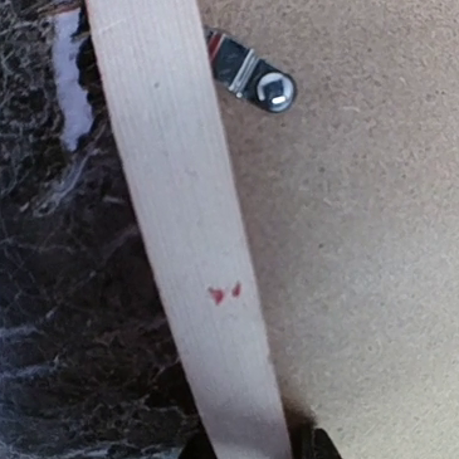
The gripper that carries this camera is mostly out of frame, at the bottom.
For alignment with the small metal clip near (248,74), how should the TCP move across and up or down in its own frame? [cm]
Left 0.3 centimeters / up 8.1 centimeters.
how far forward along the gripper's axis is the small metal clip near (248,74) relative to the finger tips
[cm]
1.4 centimeters.
